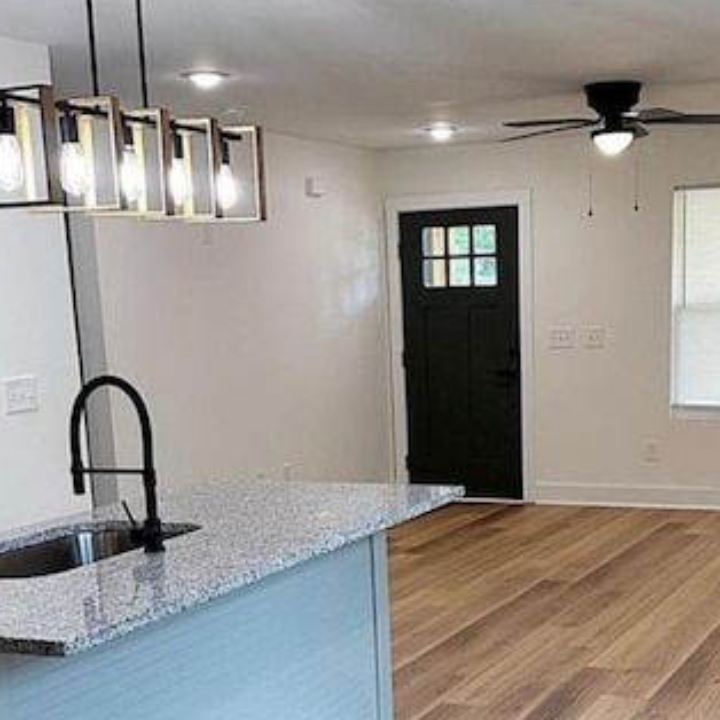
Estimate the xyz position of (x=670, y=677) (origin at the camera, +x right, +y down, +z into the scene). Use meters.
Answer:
(1.16, 1.19, 4.16)

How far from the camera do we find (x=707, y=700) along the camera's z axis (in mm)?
3904

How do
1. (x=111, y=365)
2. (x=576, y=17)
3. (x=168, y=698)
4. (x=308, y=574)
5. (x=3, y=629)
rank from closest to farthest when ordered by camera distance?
(x=3, y=629), (x=168, y=698), (x=308, y=574), (x=576, y=17), (x=111, y=365)

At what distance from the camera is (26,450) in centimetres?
433

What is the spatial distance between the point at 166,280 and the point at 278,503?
2.92m

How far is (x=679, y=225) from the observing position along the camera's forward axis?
7103mm

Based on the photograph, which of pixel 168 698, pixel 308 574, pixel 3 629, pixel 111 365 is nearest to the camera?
pixel 3 629

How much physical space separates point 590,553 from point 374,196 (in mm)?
2982

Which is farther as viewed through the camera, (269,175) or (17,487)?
(269,175)

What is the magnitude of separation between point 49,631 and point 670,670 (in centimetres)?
286

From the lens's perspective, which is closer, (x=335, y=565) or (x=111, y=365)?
(x=335, y=565)

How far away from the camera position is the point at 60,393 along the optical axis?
4469 millimetres

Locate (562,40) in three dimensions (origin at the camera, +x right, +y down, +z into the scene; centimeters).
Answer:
(76, -119, 433)

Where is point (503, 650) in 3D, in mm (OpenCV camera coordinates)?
(586, 1188, 4618)

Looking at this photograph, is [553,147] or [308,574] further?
[553,147]

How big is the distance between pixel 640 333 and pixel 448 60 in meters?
3.09

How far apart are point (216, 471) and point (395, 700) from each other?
2569mm

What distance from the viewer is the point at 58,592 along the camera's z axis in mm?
2376

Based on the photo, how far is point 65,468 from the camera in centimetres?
456

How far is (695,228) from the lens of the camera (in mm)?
7072

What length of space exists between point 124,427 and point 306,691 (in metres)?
2.81

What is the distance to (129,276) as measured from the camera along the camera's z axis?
5.78 m

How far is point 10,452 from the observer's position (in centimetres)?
425
